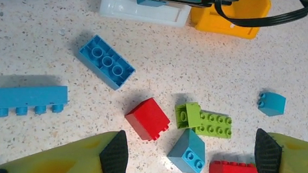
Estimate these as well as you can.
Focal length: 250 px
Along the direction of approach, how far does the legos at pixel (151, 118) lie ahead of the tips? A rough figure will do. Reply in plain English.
The fingertips would draw level with the legos at pixel (151, 118) after a forward move of 162 millimetres.
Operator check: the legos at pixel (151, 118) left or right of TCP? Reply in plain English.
To reach the legos at pixel (151, 118), the hand has to go left.
